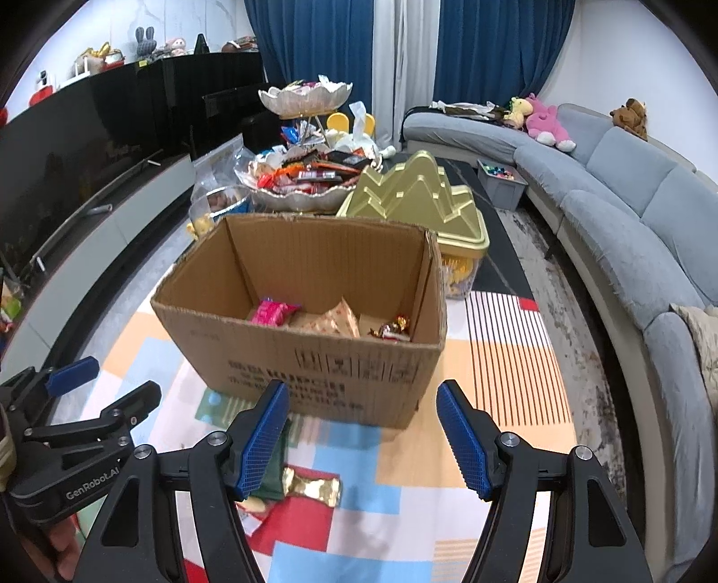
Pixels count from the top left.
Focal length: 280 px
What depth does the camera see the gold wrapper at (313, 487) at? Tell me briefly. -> The camera is 223 mm from the gold wrapper at (313, 487).
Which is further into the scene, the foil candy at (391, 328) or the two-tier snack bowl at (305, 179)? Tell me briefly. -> The two-tier snack bowl is more distant.
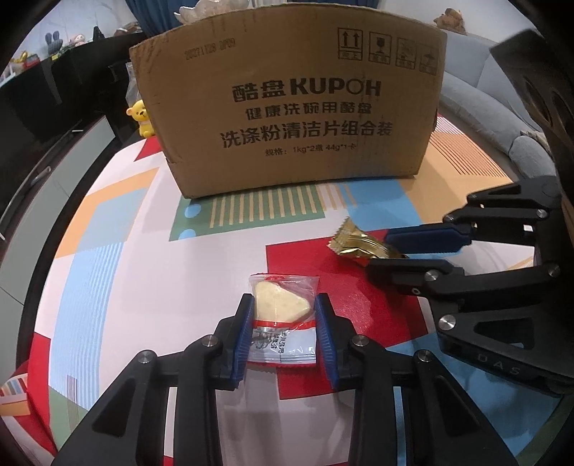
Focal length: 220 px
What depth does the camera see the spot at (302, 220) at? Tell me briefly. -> The camera is 173 mm from the spot at (302, 220).
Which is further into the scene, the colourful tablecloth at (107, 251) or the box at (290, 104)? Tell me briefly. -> The colourful tablecloth is more distant.
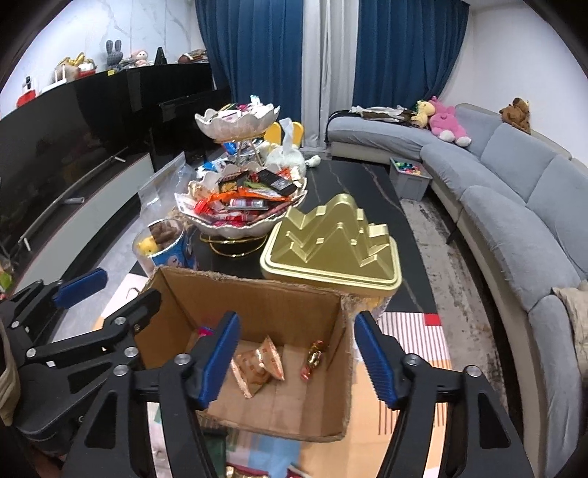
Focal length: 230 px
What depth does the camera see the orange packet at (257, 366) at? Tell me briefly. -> The camera is 268 mm from the orange packet at (257, 366).
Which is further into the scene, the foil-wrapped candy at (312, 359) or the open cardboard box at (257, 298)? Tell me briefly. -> The foil-wrapped candy is more distant.
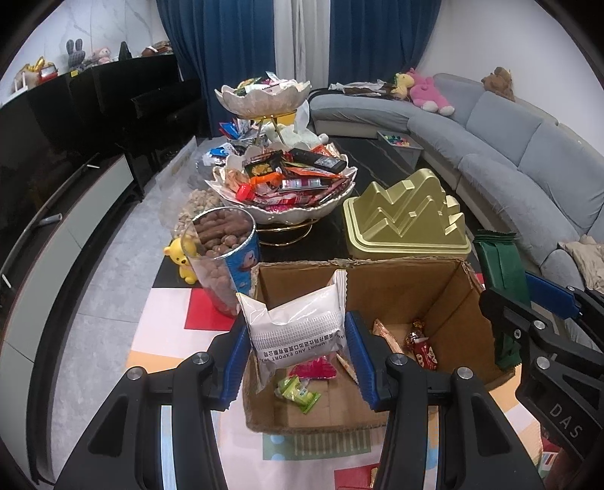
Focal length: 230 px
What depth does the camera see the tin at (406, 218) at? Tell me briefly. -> The camera is 289 mm from the tin at (406, 218).
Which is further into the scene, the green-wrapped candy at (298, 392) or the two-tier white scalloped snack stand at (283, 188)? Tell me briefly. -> The two-tier white scalloped snack stand is more distant.
